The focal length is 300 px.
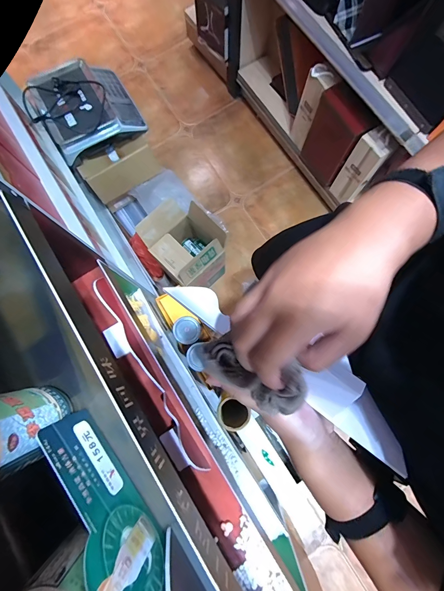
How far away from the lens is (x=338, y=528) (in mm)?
298

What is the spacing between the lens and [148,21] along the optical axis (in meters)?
1.812

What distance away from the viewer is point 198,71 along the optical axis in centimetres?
181.2

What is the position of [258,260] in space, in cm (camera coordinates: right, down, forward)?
(10.7, -10.3, 88.9)

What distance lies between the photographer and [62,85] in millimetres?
1175

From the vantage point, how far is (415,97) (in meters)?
0.869

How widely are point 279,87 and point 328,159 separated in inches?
20.01

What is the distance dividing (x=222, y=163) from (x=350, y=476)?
5.242 ft

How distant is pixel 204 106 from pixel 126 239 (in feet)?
2.903

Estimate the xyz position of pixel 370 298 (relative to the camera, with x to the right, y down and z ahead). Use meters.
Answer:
(0.106, 0.002, 0.217)

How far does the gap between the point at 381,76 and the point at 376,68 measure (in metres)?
0.030

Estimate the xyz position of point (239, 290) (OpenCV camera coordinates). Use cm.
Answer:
(8.9, -2.7, 151.3)

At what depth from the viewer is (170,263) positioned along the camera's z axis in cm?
117.5

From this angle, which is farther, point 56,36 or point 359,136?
point 56,36

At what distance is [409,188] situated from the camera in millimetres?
237

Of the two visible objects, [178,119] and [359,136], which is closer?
[359,136]

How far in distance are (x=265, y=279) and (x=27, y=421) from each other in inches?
9.61

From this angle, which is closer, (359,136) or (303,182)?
(359,136)

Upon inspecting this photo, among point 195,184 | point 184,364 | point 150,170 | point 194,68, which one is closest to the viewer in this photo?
point 184,364

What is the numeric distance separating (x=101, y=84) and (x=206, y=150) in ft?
1.907

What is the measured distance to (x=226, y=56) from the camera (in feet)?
5.027

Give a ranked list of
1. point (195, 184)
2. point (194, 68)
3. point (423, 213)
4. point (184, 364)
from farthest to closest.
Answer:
point (194, 68)
point (195, 184)
point (184, 364)
point (423, 213)

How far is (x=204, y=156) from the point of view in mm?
1624
